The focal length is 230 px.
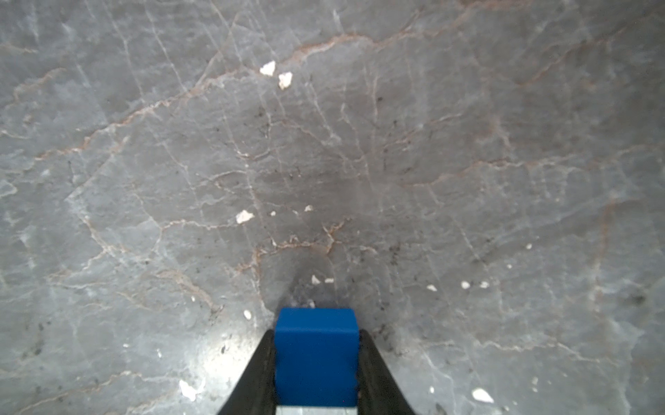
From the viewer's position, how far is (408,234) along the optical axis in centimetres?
9.3

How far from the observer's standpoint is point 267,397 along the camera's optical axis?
7.5 cm

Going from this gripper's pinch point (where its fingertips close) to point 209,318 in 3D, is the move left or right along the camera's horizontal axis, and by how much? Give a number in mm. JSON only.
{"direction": "left", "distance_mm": 44}

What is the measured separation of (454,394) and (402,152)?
0.323 ft

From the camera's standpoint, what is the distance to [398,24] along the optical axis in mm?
86

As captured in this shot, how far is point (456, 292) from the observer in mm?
95

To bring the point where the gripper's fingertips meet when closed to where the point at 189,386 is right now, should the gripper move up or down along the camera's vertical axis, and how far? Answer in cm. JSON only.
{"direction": "down", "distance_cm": 2.2}

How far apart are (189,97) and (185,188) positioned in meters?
0.033

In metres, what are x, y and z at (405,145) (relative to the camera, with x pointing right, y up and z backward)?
(0.034, 0.023, -0.090)

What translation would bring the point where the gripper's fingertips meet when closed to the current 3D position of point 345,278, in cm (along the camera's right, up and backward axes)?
(1.2, 2.3, -0.1)

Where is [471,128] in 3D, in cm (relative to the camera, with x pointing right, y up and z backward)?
(5.9, 2.9, -8.9)

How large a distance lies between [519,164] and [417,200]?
0.041 meters

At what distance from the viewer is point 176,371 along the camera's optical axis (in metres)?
0.101

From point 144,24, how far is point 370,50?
0.085 m

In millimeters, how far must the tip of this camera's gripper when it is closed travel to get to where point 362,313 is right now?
22

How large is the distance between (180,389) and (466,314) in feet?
0.412

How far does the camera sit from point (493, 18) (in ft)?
0.280

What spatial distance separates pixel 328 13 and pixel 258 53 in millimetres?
29

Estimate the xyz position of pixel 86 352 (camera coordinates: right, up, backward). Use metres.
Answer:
(-0.100, -0.059, -0.101)

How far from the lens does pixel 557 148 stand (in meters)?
0.089

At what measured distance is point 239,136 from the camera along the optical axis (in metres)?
0.091

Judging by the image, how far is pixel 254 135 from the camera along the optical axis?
0.091 meters
